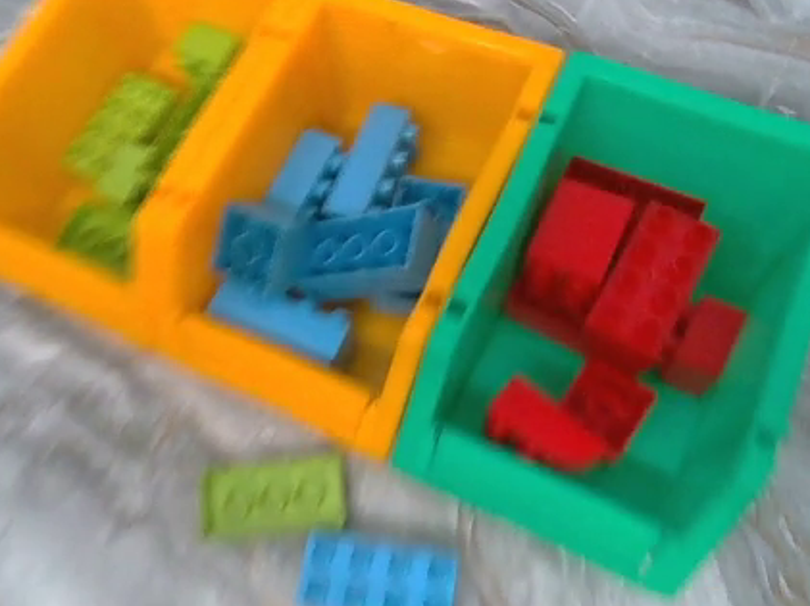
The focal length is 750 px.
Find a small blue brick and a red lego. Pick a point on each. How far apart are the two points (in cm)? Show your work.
Small blue brick: pixel (287, 322), depth ≈ 33.1 cm
Red lego: pixel (710, 326), depth ≈ 30.7 cm
Gap in the image plane ≈ 17.6 cm
Depth gap = 33.1 − 30.7 = 2.4 cm
Total distance = √(gap in the image plane² + depth gap²) = √(17.6² + 2.4²) = 17.8 cm
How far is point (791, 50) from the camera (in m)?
0.38
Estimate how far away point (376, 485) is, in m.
0.34
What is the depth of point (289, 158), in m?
0.36
